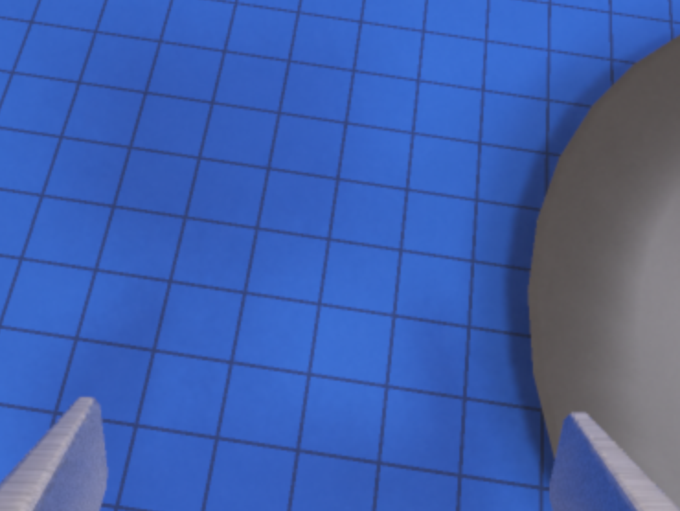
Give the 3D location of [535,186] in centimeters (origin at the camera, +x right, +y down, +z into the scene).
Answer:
(6.2, -2.2, 26.2)

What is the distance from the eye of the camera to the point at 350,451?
0.215 m

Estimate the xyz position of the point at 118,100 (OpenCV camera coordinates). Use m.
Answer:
(-0.072, -0.050, 0.263)

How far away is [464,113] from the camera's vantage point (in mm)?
274

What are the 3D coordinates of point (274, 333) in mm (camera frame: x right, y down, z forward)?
(-19, 22, 229)

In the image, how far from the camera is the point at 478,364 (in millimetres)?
231

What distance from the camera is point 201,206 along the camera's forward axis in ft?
0.809

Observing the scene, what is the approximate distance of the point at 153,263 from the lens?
236 mm

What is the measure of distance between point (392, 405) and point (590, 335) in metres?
0.056

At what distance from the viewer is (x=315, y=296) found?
236 mm

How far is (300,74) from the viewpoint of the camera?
27.5 cm

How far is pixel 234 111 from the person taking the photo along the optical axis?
265 millimetres

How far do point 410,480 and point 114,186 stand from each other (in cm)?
12.4

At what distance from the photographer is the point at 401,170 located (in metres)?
0.260

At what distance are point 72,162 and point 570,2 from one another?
0.184 m
